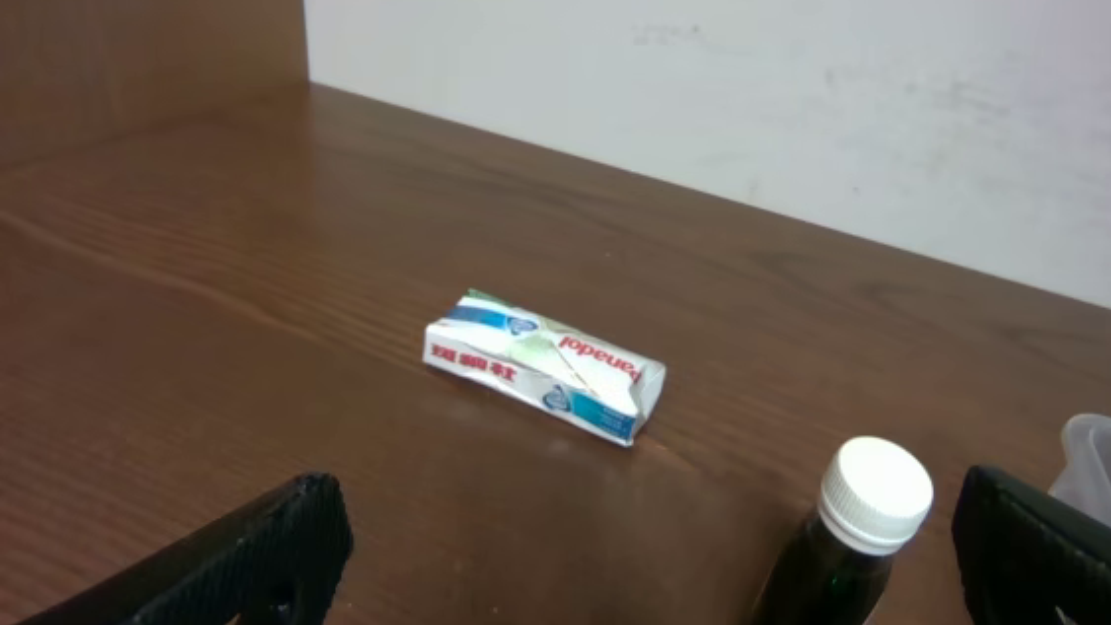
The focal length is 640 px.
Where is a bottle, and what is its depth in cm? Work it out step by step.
Position in the image: (831, 572)
Edges: (803, 525), (889, 573)
Span in pixels = √((889 − 803)² + (573 − 525)²) = 98 px
Real span ≈ 2.8 cm
Depth = focal length × real span ÷ span in pixels = 640 × 2.8 ÷ 98 = 18.3 cm
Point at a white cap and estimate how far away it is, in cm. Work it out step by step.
Position in the image: (875, 489)
Edges: (850, 544), (899, 447)
Span in pixels = √((899 − 850)² + (544 − 447)²) = 109 px
Real span ≈ 3.3 cm
Depth = focal length × real span ÷ span in pixels = 640 × 3.3 ÷ 109 = 19.4 cm
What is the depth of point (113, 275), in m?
0.37
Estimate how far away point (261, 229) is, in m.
0.44
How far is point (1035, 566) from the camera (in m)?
0.07
